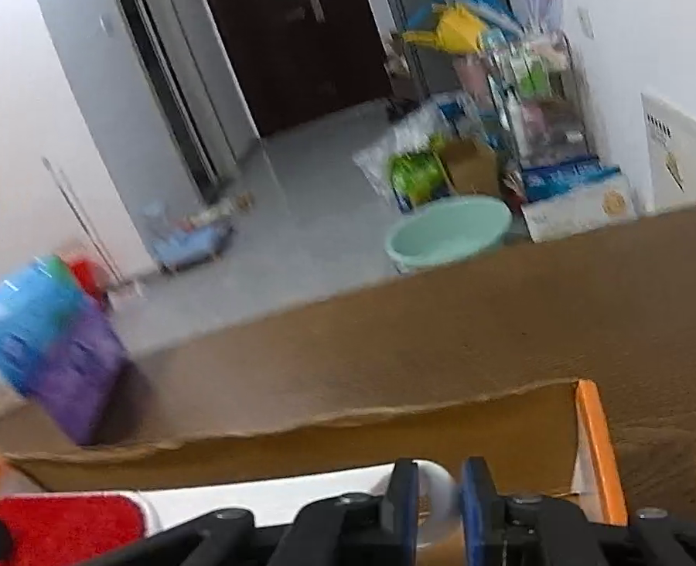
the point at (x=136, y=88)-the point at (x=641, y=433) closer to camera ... the point at (x=641, y=433)
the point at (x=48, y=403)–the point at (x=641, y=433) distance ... 0.4 m
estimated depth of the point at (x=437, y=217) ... 2.0 m
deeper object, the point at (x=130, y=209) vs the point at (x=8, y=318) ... the point at (x=130, y=209)
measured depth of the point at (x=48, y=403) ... 0.4 m
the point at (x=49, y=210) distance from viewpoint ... 2.6 m
